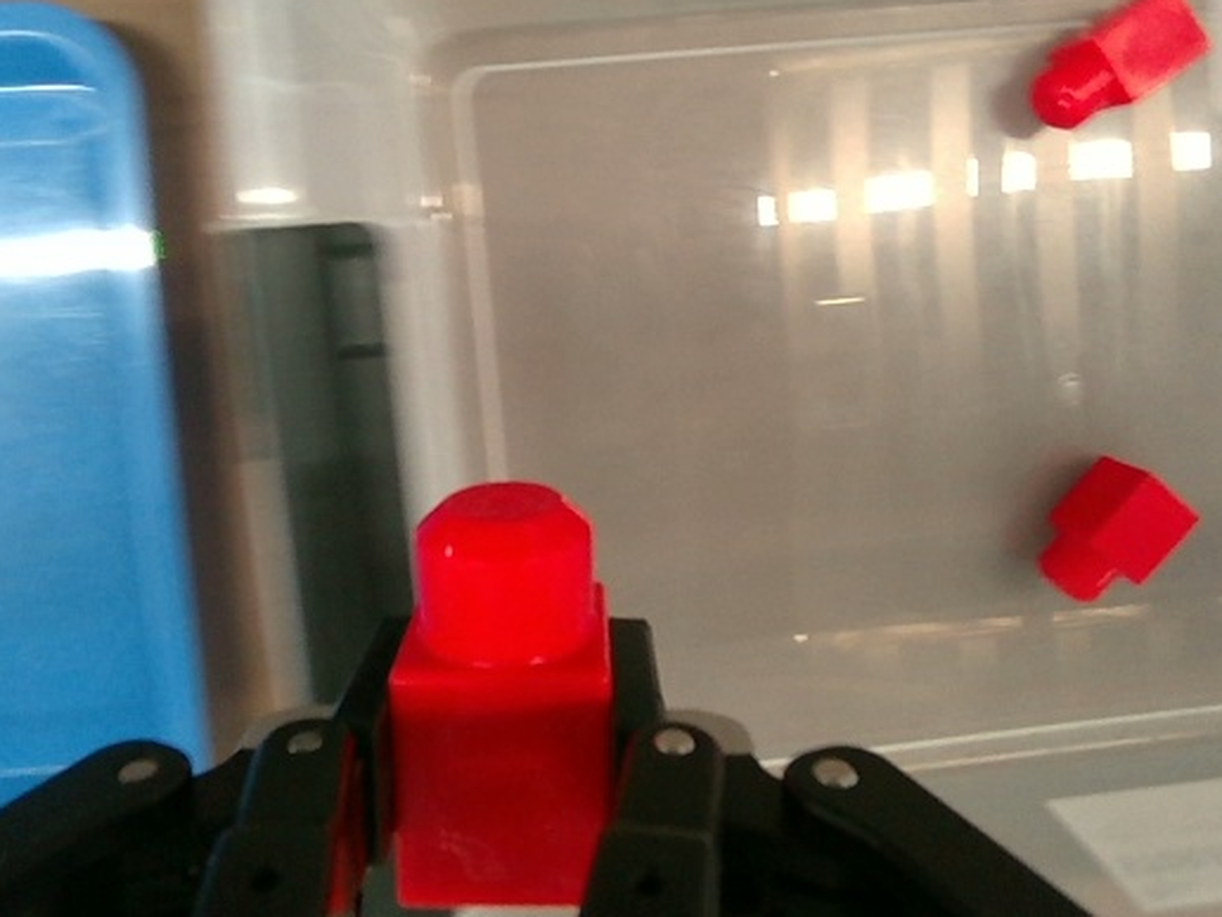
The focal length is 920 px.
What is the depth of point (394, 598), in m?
0.213
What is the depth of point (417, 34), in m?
0.357
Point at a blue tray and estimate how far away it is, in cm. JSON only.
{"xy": [1, 629], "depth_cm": 37.9}
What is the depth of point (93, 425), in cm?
37.2
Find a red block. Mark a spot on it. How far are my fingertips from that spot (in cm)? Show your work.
Where the fingertips would meet: at (511, 708), depth ~ 16.4 cm
Red block: at (500, 688), depth ~ 12.1 cm
Forward = object depth - fingertip depth = 12.1 - 16.4 = -4.3 cm
Right of the fingertips ~ 0.1 cm
Down from the fingertips ~ -1.9 cm
Distance = sqrt(forward**2 + right**2 + down**2) = sqrt((-4.3)**2 + 0.1**2 + (-1.9)**2) = 4.7 cm
